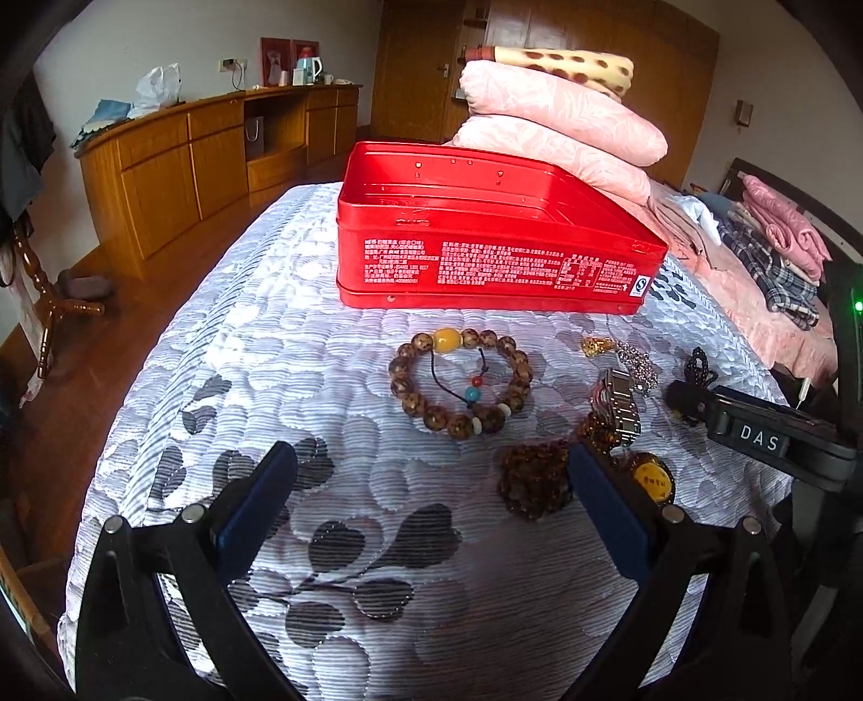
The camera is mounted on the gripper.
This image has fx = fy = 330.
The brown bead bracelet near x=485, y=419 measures 7.0 cm across.
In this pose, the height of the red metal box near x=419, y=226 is 6.8 cm.
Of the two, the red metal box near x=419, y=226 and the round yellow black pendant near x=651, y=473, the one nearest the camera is the round yellow black pendant.
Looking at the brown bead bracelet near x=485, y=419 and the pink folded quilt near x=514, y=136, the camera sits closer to the brown bead bracelet.
